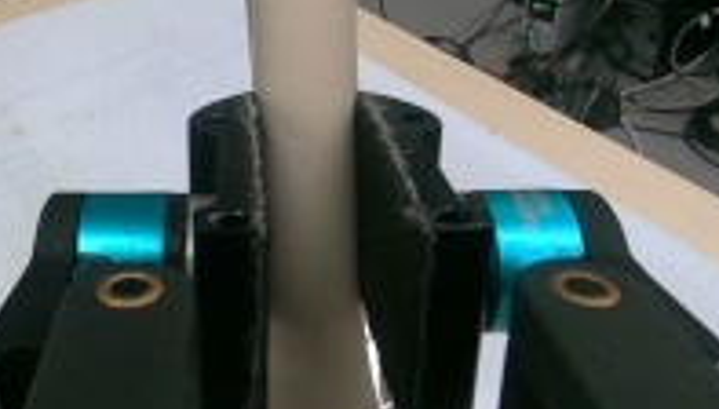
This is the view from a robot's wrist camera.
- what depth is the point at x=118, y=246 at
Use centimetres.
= 7.8
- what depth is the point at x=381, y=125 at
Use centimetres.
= 9.6
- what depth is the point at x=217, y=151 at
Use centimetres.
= 9.3
